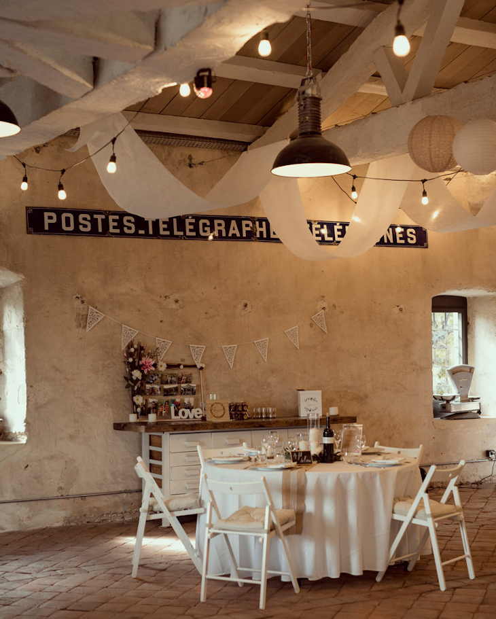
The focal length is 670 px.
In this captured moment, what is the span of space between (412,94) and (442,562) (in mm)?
3446

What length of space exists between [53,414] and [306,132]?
4028mm

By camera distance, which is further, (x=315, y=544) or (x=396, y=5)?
(x=396, y=5)

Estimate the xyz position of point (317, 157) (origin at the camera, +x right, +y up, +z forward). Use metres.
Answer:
(0.36, 0.77, 3.42)

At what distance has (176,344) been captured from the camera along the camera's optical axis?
271 inches

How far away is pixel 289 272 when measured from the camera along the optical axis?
24.3 ft

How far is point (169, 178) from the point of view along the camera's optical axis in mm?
4805

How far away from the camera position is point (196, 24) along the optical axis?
263cm

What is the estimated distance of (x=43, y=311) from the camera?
252 inches

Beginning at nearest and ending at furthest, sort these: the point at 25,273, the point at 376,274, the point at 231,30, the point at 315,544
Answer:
the point at 231,30 → the point at 315,544 → the point at 25,273 → the point at 376,274

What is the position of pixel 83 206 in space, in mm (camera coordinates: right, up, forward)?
(-1638, 1020, 6656)

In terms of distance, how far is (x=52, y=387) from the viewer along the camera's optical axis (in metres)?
6.41

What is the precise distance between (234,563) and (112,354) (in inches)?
113

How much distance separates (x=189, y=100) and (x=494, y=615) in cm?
506

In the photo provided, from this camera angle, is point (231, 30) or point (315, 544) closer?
point (231, 30)

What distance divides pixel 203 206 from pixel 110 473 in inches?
118

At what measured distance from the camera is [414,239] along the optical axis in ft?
26.3

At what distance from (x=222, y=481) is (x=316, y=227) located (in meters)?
4.03

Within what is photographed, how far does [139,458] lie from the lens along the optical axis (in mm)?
4656

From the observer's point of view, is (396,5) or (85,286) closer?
(396,5)

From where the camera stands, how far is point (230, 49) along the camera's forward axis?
2.88 m

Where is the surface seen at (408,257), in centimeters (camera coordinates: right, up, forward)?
(191, 61, 797)

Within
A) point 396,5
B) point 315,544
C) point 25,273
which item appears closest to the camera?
point 315,544
